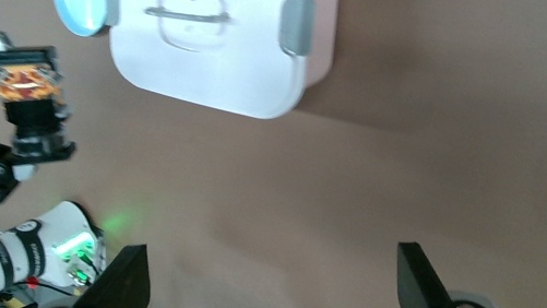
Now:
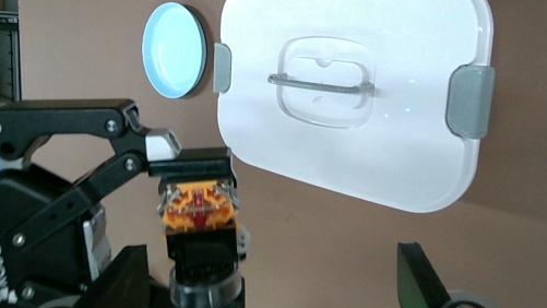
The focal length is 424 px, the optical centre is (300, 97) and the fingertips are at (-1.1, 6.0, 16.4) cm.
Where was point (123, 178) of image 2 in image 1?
out of view
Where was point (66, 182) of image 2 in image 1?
out of view
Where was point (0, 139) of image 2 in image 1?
out of view
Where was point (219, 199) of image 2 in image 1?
[40, 78]
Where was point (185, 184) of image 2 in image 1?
[12, 67]
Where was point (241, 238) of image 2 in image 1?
[59, 106]
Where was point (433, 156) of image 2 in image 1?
[271, 71]
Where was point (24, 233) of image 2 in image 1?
out of view
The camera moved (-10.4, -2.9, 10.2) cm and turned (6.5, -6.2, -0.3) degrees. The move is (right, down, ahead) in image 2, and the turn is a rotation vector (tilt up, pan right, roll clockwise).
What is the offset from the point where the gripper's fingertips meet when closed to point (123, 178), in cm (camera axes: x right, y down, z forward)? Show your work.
In image 1: out of view, so can't triangulate
Estimated depth ≈ 20.3 cm
Right of the camera = (x − centre x) × depth / focal length = (123 − 300) × 20.3 / 424 = -8.5 cm
Down from the camera = (y − centre y) × depth / focal length = (178 − 97) × 20.3 / 424 = 3.9 cm
From the fingertips = (right, down, depth) − fingertips = (-8.5, 3.9, 20.3) − (-1.1, 6.0, 16.4) = (-7.4, -2.1, 3.9) cm
Between the fingers? no
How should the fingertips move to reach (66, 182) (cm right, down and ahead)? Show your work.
In image 1: out of view, so can't triangulate
Estimated depth ≈ 22.0 cm
Right of the camera ≈ -12.3 cm
Down from the camera ≈ 4.5 cm
From the fingertips = (right, down, depth) − fingertips = (-12.3, 4.5, 22.0) − (-1.1, 6.0, 16.4) = (-11.2, -1.5, 5.6) cm
Between the fingers? no
